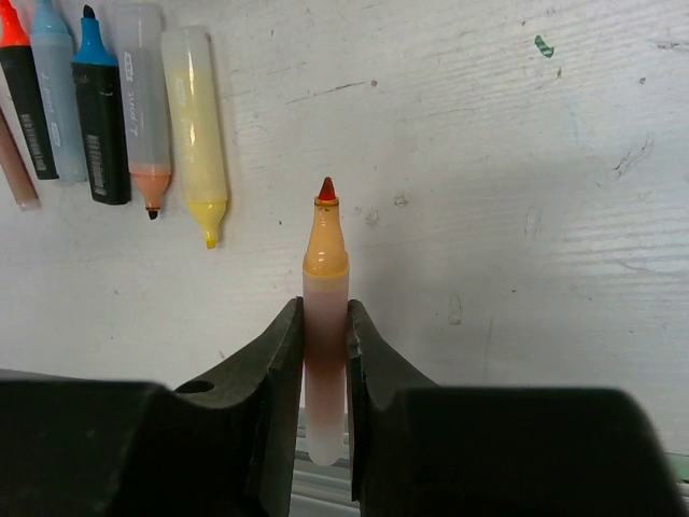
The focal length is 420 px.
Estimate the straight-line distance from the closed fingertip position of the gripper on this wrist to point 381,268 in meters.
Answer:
0.048

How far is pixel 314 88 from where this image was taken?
0.589 ft

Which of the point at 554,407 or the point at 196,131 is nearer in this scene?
the point at 554,407

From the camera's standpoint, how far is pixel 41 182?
27.7 cm

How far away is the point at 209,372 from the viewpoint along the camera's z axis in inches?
3.40

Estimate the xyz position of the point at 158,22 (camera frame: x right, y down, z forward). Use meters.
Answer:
(-0.090, -0.117, 0.201)

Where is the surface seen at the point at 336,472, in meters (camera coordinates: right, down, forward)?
(-0.005, 0.118, 0.238)

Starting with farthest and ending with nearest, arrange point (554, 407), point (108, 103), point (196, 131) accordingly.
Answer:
point (108, 103), point (196, 131), point (554, 407)

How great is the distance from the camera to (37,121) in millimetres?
243

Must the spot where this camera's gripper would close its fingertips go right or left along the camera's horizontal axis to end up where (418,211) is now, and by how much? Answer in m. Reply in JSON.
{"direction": "right", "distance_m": 0.037}

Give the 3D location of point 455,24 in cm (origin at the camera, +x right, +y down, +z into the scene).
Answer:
(4.0, -8.6, 15.0)

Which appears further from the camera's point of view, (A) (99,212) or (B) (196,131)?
(A) (99,212)

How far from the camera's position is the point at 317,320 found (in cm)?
13.6

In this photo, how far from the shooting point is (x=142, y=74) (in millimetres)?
201

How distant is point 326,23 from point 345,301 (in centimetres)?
11.5

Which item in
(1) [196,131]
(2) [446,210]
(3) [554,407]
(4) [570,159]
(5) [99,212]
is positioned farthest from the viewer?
(5) [99,212]

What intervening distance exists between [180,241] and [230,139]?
0.069 meters

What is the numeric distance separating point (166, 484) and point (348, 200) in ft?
0.518

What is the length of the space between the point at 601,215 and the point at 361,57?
4.26 inches

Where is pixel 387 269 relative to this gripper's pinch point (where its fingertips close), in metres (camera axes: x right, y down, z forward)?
(0.025, -0.014, 0.039)

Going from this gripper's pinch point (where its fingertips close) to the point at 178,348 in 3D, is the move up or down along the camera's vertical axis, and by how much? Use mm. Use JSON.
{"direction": "down", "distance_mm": 36}

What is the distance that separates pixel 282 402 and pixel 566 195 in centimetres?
12.5

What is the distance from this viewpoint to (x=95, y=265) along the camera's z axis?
27.7 centimetres

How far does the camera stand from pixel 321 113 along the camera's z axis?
0.181 meters

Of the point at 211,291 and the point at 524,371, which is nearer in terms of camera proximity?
the point at 524,371

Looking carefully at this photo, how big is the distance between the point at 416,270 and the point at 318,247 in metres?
0.067

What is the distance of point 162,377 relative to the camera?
279 millimetres
